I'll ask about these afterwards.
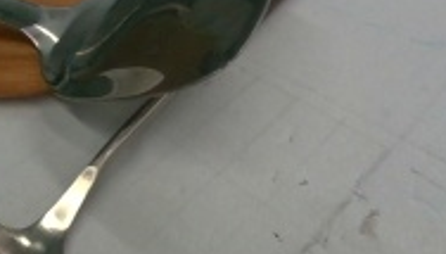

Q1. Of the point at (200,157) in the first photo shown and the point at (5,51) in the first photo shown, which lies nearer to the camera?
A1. The point at (200,157) in the first photo shown

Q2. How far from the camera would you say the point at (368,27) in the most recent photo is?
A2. 0.236 m

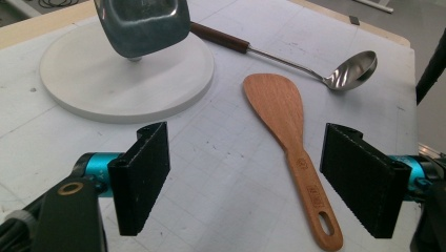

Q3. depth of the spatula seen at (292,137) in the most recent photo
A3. 0.255 m

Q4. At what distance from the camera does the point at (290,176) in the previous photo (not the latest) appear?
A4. 0.181 m

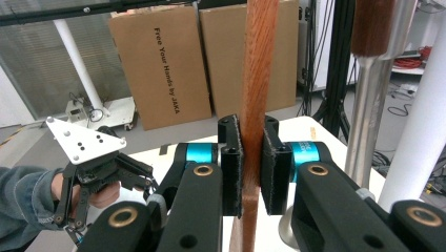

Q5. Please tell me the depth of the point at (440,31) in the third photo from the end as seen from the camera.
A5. 0.233 m

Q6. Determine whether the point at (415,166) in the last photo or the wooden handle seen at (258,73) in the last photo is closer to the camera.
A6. The wooden handle seen at (258,73) in the last photo

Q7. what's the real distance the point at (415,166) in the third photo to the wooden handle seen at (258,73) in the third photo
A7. 0.114 m

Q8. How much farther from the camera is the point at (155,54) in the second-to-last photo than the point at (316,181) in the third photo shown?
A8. 0.242 m

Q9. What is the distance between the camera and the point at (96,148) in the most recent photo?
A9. 0.272 m

